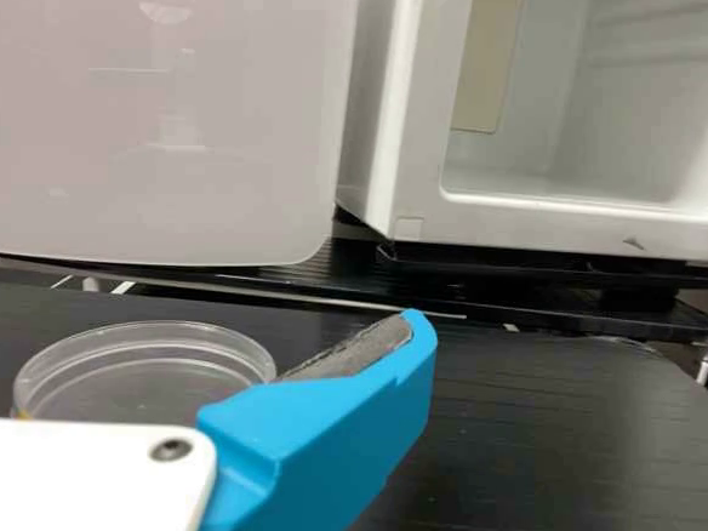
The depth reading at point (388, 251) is 0.384 m.
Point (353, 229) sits 0.476 m from the camera.
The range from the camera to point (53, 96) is 0.334 m.
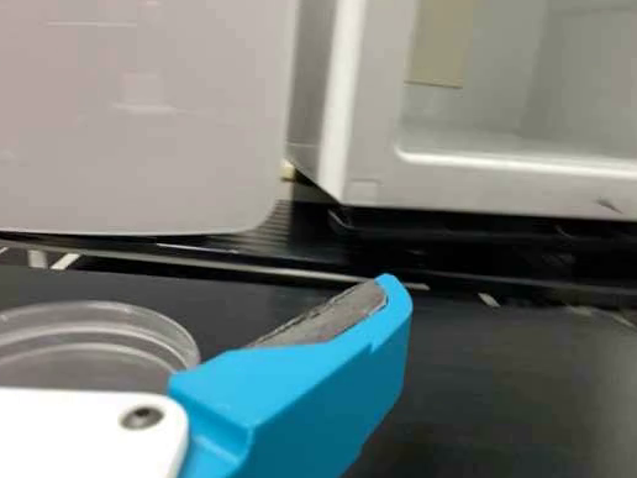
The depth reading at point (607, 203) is 0.382 m.
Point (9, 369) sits 0.221 m from the camera.
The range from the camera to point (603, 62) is 0.543 m.
